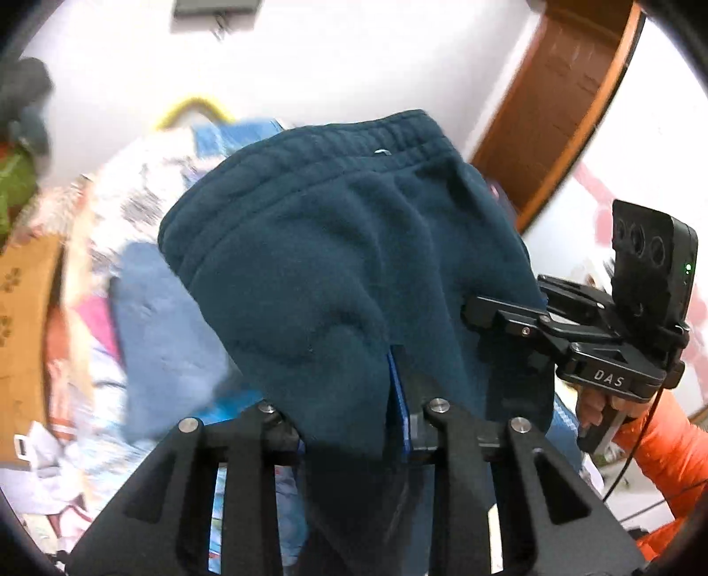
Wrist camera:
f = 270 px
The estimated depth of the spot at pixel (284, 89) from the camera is 111.6 cm.
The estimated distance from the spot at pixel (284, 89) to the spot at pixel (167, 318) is 134.9 cm.
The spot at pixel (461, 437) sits 6.1 cm from the camera.
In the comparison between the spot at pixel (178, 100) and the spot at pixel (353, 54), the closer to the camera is the spot at pixel (178, 100).
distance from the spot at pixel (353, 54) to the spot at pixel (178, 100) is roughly 93.8 cm
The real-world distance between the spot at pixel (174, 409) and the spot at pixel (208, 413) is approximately 4.5 cm.
